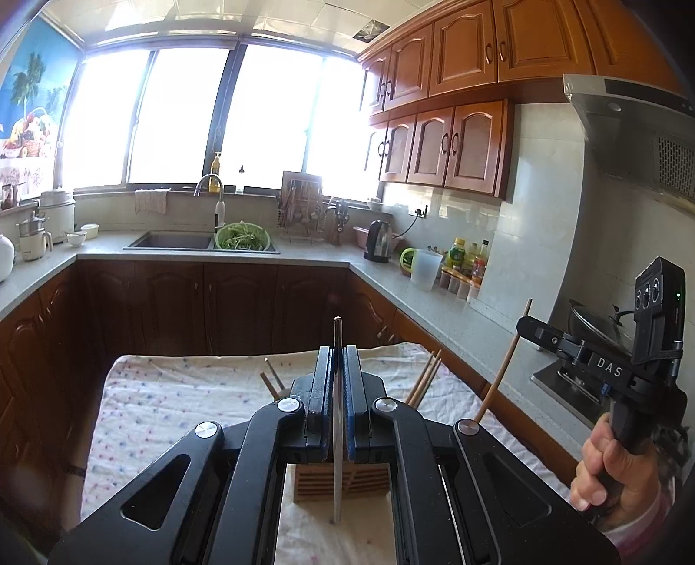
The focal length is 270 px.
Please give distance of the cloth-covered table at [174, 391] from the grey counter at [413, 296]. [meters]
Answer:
approx. 0.9 m
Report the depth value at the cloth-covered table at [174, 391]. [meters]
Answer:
approx. 0.4 m
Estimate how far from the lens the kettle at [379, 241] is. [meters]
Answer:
approx. 1.5 m
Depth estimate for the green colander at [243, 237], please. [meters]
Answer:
approx. 1.4 m
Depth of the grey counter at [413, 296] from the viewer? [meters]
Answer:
approx. 1.0 m
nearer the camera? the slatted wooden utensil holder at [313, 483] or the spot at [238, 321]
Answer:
the slatted wooden utensil holder at [313, 483]
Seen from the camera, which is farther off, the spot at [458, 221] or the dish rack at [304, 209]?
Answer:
the dish rack at [304, 209]
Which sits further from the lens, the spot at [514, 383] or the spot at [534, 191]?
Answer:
the spot at [534, 191]
